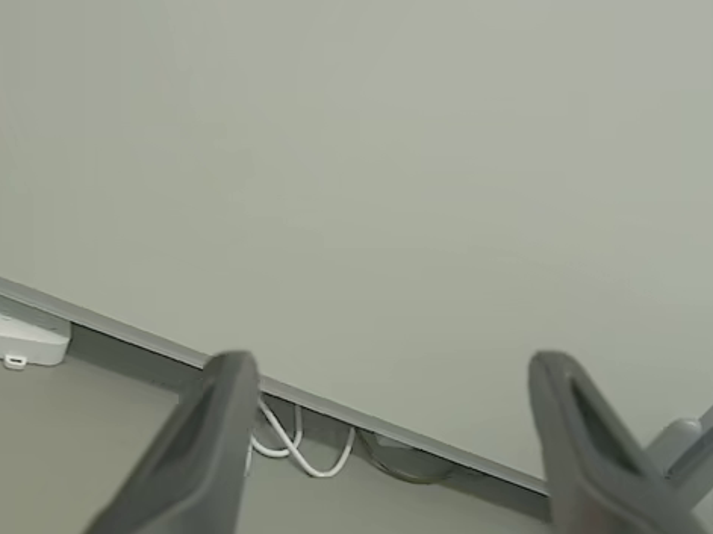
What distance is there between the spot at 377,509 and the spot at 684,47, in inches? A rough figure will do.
22 inches.
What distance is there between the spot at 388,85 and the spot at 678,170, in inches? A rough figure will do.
11 inches.
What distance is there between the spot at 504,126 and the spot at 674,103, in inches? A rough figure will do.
6 inches.
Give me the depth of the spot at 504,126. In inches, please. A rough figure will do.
25 inches.
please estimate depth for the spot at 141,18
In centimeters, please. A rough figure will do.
59 centimeters.
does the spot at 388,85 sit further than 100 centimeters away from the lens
No.
